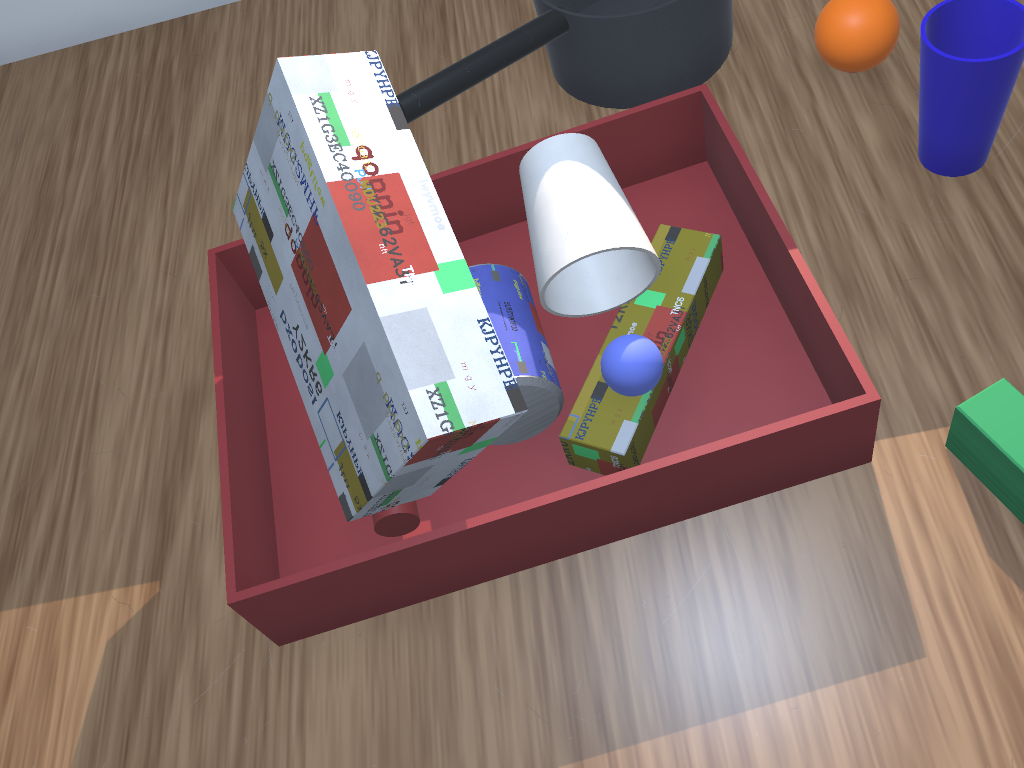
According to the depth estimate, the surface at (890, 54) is 32.4 in from the camera.
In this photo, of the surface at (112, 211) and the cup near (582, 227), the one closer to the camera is the cup near (582, 227).
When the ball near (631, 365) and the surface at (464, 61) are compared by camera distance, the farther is the surface at (464, 61).
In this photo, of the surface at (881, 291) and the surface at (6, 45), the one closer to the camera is the surface at (881, 291).
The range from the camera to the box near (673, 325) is 26.3 in.
